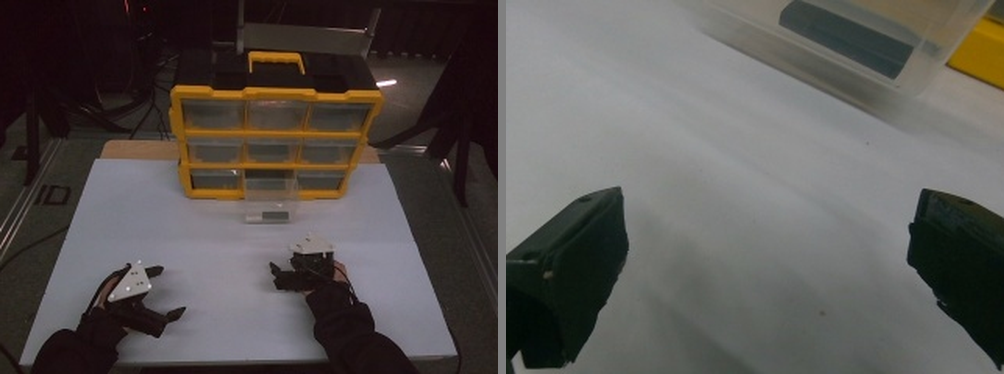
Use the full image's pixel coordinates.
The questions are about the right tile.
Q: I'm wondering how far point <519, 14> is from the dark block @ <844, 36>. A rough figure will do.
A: approximately 17 cm
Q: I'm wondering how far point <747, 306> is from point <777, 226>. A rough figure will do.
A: approximately 3 cm
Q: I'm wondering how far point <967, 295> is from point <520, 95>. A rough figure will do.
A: approximately 18 cm
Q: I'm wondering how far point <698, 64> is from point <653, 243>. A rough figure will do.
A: approximately 10 cm
